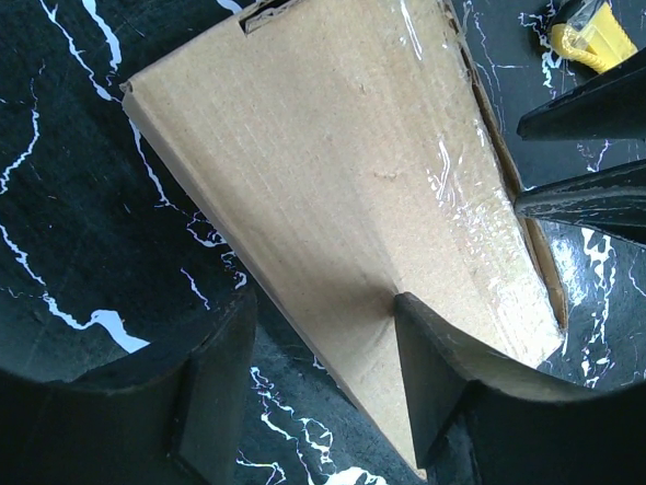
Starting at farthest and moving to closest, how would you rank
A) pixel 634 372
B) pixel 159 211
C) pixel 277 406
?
pixel 634 372 > pixel 277 406 > pixel 159 211

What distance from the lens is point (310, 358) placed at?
197 millimetres

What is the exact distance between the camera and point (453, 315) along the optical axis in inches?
6.44

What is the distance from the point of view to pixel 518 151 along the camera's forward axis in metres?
0.225

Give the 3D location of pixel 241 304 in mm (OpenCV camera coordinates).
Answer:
(-23, 17, 119)

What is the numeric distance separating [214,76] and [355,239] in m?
0.063

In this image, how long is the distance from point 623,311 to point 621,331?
0.017m

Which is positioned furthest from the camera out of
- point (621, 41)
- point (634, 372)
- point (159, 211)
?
point (634, 372)

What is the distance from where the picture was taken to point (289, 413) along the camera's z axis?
0.200 m

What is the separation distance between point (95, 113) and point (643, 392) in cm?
15.5

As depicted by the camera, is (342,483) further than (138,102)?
Yes

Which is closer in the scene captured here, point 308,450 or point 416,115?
point 416,115

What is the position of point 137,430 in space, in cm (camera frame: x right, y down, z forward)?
(-2.6, 2.7, 6.1)

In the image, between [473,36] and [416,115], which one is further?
[473,36]

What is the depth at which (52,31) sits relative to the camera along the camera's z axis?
13.0 centimetres

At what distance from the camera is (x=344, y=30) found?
0.117 m

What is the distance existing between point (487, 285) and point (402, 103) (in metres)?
0.081

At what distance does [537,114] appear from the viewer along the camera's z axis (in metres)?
0.167

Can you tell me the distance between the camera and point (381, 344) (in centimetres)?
15.1

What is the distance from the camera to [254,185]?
4.55 inches

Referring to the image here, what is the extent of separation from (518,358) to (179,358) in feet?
0.508

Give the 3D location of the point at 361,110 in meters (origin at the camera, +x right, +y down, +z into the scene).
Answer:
(0.011, -0.039, 0.126)

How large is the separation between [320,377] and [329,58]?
0.469ft
